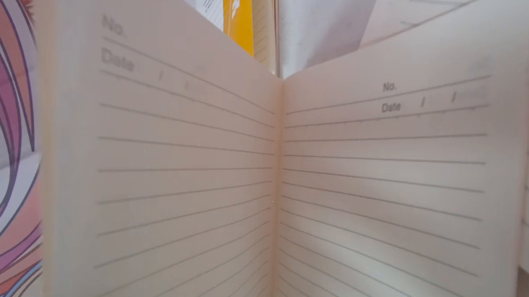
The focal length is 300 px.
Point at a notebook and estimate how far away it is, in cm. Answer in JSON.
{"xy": [289, 222], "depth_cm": 18.4}
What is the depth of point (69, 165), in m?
0.073
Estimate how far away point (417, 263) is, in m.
0.117
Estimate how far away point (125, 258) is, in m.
0.088
